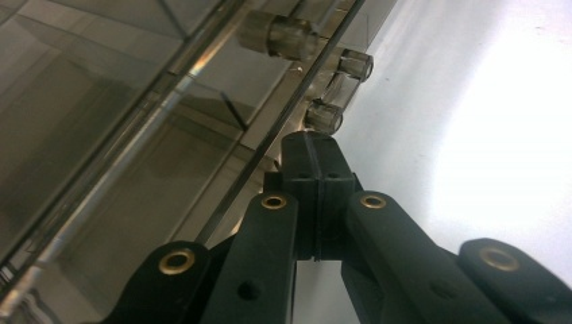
Distance from camera: which is greater, the point at (552, 235) or the point at (159, 257)? Answer: the point at (552, 235)
Checking: how far is the point at (552, 235) from the point at (363, 93) in cm? Answer: about 8.1 centimeters
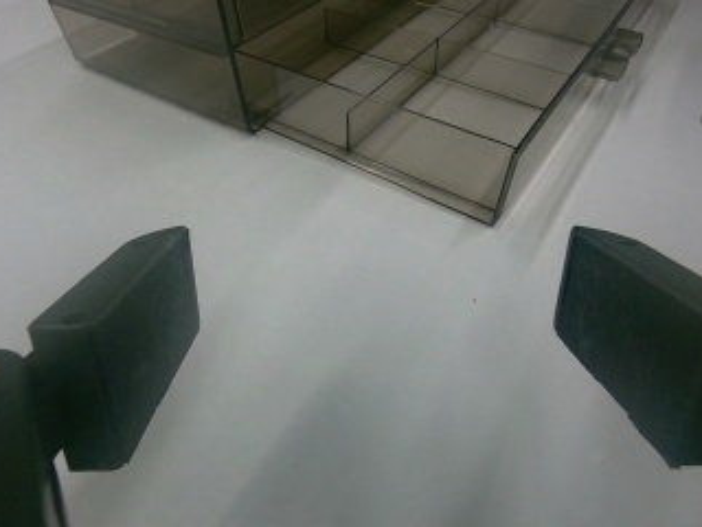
Distance from camera: which is greater, the point at (521, 135) or the point at (602, 345)? Answer: the point at (521, 135)
Checking: how far is the point at (602, 345) from the point at (275, 446) in cm? Answer: about 7.7 centimeters
